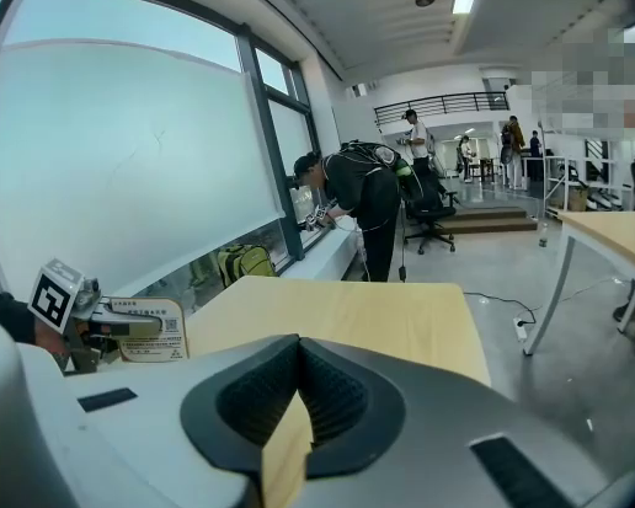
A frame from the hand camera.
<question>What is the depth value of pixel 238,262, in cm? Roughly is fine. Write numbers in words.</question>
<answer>eighty-three centimetres</answer>
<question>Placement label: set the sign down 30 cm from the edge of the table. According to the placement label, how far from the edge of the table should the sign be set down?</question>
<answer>30 cm</answer>
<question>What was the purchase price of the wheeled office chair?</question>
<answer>The price of the chair cannot be determined from the photo.</answer>
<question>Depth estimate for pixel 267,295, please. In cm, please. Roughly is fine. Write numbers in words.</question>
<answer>forty-seven centimetres</answer>
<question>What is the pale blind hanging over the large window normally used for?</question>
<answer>It is normally used to block or soften the sunlight entering through a window.</answer>
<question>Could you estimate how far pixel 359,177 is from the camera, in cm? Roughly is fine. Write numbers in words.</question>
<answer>one hundred twenty centimetres</answer>
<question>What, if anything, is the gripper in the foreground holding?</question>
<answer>Nothing</answer>
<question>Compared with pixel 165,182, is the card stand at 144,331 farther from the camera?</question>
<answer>nope</answer>
